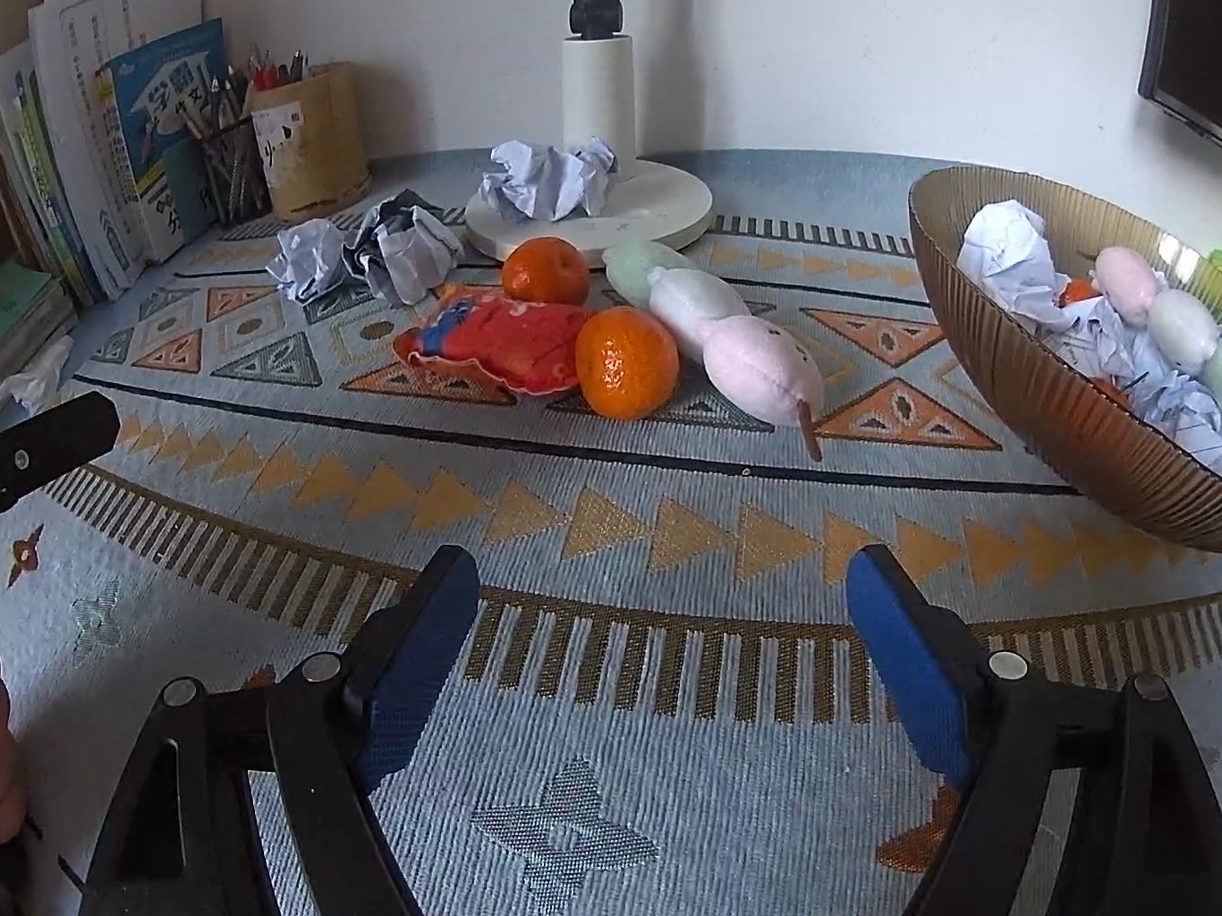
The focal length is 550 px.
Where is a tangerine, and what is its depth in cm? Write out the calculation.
Pixel: (624, 350)
Edge pixels: (627, 307), (627, 419)
Apparent size = 419 − 307 = 112 px
True size ≈ 3.9 cm
Distance from the camera = focal length × true size ÷ apparent size = 550 × 3.9 ÷ 112 = 19.2 cm
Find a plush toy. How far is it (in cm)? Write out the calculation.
Pixel: (753, 362)
Edge pixels: (705, 330), (821, 410)
Apparent size = √((821 − 705)² + (410 − 330)²) = 141 px
True size ≈ 4.7 cm
Distance from the camera = focal length × true size ÷ apparent size = 550 × 4.7 ÷ 141 = 18.3 cm
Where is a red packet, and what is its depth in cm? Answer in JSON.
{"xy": [520, 342], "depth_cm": 20.5}
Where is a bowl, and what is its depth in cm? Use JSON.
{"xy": [1116, 459], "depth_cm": 11.7}
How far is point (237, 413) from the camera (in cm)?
20.1
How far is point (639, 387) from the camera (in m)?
0.182
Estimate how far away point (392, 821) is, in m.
0.096
